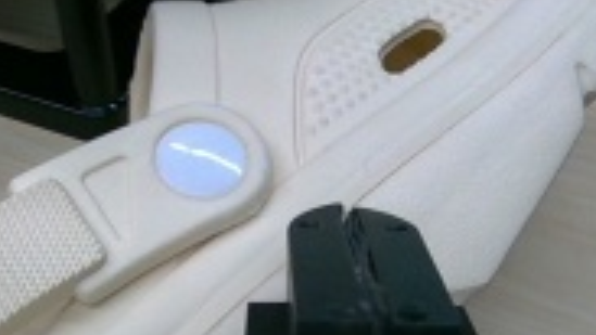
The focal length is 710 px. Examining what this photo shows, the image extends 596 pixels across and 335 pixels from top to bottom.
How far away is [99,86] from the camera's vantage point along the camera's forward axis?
26.4 cm

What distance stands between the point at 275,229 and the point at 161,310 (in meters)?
0.03

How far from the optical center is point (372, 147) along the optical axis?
13.8 cm

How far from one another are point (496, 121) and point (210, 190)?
0.07 meters

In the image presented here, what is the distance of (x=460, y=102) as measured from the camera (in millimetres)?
150

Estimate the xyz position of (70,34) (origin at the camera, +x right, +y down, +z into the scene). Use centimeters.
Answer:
(-8.0, -4.6, 25.0)

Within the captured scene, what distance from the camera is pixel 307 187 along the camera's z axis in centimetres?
13.0

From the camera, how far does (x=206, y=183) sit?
12.0 centimetres

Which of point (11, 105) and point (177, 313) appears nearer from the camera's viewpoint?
point (177, 313)

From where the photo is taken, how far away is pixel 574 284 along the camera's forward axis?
0.786ft

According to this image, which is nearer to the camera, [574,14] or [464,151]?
[464,151]

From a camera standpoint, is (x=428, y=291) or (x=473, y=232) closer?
(x=428, y=291)

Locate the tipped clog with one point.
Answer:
(379,141)

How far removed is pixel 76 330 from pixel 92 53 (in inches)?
6.45

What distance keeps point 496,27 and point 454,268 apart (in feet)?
0.21

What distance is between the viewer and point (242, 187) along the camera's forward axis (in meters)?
0.12

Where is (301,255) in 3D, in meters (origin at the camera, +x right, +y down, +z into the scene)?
(0.000, 0.012, 0.092)

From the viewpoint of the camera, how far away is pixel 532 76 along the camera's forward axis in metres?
0.16
